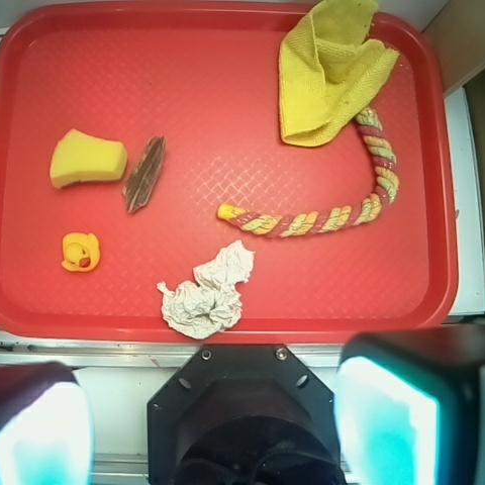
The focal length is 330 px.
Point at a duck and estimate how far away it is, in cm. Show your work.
Location: (82, 252)
Opposite edges: (81, 233), (81, 271)
Apparent size = 271 − 233 = 38 px
Real size ≈ 3.1 cm
Distance = focal length × real size / apparent size = 330 × 3.1 / 38 = 26.9 cm
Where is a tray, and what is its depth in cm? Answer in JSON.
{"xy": [212, 121], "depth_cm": 29.6}
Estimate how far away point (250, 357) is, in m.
0.261
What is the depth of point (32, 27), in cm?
29.4
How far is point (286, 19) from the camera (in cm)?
29.5
